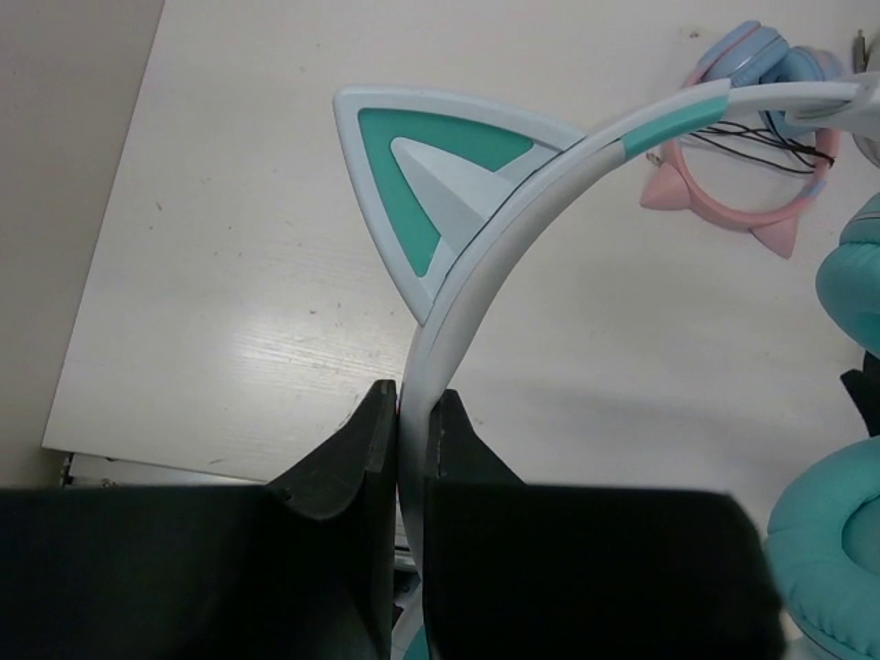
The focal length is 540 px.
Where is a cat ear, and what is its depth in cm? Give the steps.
Position in the image: (435, 158)
Edge pixels: (342, 91), (489, 217)
Size in pixels = √((489 - 342)² + (217 - 91)²) = 194 px
Real size ≈ 4.2 cm
Distance = focal length × real size / size in pixels = 540 × 4.2 / 194 = 11.7 cm
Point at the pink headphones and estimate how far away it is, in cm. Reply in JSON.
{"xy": [752, 55], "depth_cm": 52.4}
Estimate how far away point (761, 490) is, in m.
0.529
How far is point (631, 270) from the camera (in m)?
0.555
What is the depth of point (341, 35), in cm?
57.0
